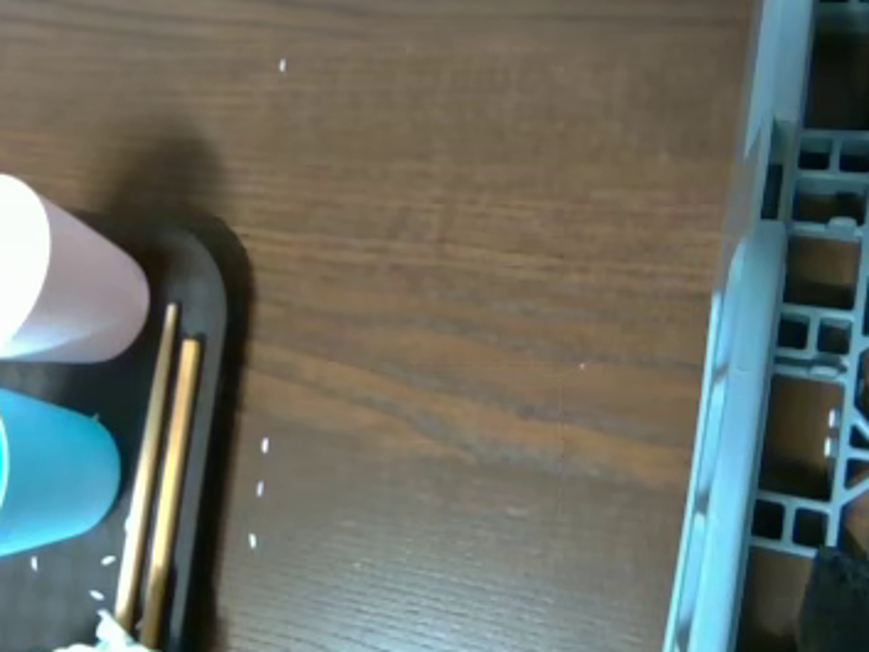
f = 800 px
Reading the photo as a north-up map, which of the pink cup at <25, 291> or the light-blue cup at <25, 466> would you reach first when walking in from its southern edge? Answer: the light-blue cup
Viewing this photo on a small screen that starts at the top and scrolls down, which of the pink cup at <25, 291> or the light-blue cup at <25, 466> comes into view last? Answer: the light-blue cup
